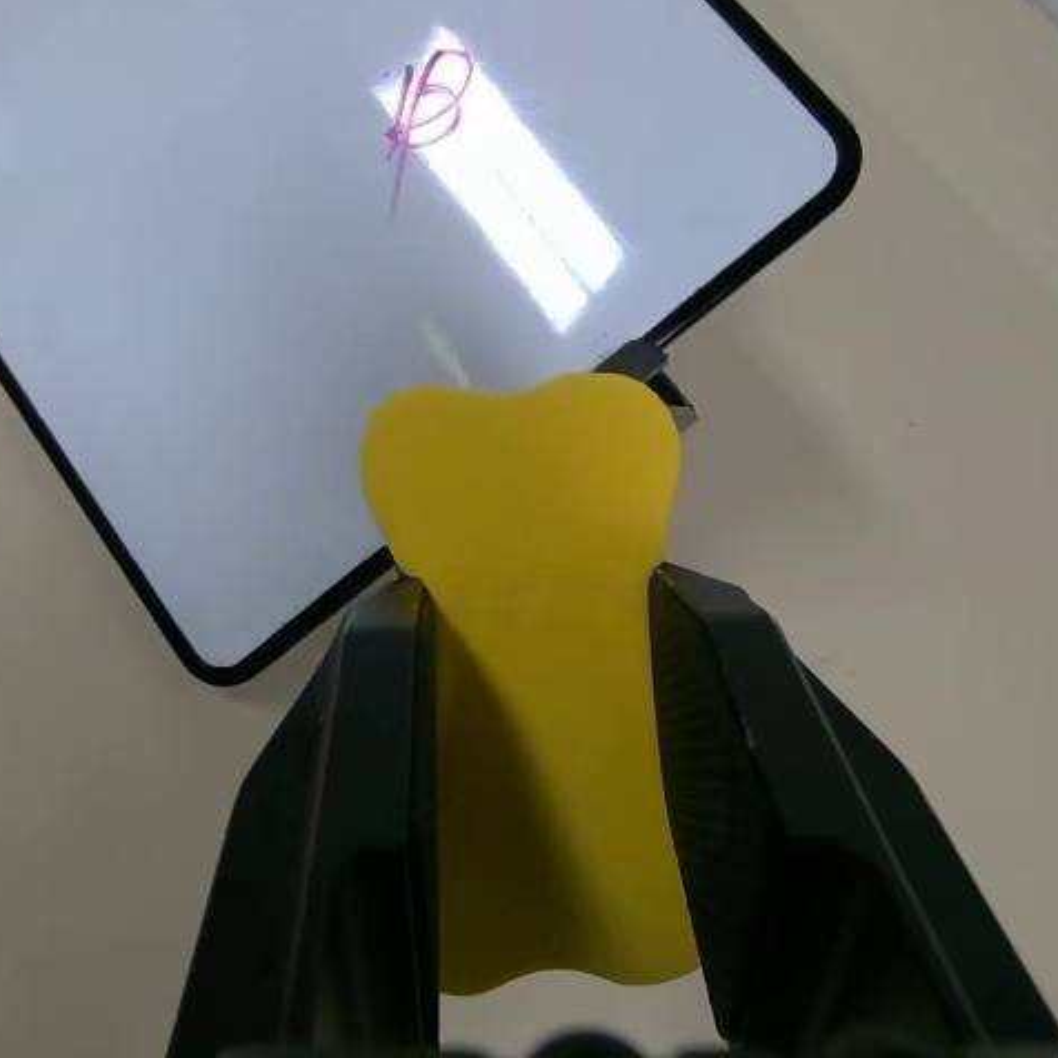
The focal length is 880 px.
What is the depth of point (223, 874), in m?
0.061
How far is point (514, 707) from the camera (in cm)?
9.4
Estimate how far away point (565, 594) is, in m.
0.096
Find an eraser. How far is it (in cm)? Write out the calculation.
Position in the image: (536, 679)
Opposite edges: (516, 393), (550, 970)
Size in pixels = √((550 - 516)² + (970 - 393)²) = 578 px
True size ≈ 6.2 cm
Distance from the camera = focal length · true size / size in pixels = 880 · 6.2 / 578 = 9.4 cm
